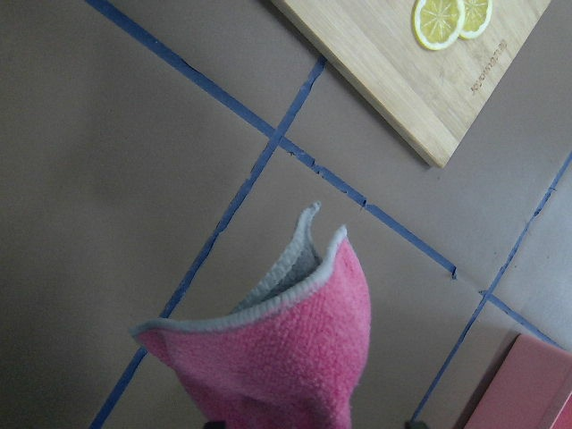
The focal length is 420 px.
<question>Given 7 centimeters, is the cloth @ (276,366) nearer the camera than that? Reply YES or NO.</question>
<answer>NO.</answer>
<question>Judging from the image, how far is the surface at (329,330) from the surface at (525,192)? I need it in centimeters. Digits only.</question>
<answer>51</answer>
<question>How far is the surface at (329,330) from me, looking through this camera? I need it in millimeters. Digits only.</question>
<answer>159</answer>
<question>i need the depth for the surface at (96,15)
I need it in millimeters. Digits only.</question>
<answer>299</answer>
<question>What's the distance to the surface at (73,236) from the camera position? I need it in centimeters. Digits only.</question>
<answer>33</answer>
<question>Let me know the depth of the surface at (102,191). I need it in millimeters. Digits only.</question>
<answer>330</answer>
